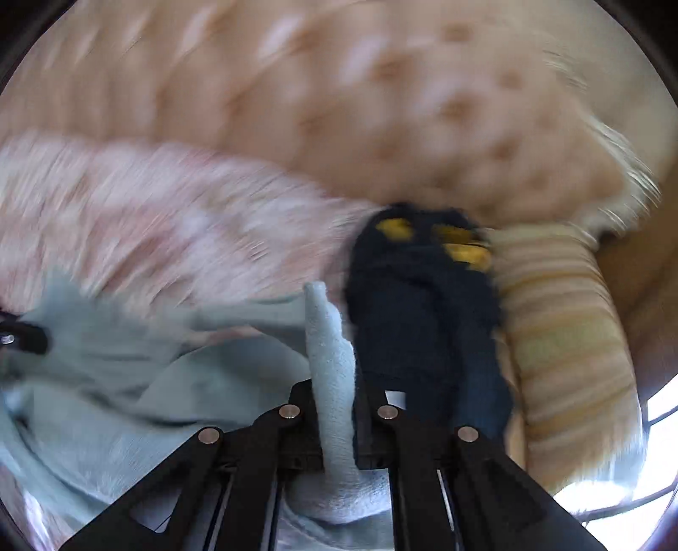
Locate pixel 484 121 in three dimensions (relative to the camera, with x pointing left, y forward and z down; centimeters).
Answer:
(-27.8, 33.9, -31.2)

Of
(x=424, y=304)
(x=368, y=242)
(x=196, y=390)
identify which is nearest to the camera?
(x=196, y=390)

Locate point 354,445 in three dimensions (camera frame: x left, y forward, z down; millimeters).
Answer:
(-7, 69, 47)

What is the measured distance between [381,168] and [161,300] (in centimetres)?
40.4

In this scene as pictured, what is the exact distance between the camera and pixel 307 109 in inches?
13.35

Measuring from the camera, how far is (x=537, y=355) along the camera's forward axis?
0.285m

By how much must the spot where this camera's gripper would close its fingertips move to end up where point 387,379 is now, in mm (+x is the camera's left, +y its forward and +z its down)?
(-49, 96, 43)

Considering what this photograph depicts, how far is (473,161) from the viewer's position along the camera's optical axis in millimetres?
404

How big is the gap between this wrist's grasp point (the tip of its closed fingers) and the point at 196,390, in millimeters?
107

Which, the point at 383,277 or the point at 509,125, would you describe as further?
the point at 509,125

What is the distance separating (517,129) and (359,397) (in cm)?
55.8

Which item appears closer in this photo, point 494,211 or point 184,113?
point 184,113

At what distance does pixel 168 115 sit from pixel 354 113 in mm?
321

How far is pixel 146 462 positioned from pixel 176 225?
208 millimetres

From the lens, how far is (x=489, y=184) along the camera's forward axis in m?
0.437

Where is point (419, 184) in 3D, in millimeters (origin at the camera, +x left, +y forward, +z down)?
(-163, 443, -202)

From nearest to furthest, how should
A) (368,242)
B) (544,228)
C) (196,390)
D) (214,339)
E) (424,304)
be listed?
(196,390) → (214,339) → (424,304) → (368,242) → (544,228)

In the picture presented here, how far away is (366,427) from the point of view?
7.4cm

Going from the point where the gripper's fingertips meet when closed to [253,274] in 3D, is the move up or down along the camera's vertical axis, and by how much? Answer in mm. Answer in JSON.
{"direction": "up", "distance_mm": 53}

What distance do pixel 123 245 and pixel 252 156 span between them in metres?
0.285

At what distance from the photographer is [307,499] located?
67mm

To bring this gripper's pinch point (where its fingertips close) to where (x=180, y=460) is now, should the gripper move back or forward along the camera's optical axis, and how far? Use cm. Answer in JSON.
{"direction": "back", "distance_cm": 7.7}

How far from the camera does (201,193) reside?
259mm

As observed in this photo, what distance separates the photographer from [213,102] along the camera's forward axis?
0.308 m

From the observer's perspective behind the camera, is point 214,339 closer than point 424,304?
Yes

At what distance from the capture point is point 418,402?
0.220m

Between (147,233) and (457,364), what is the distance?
1.077 feet
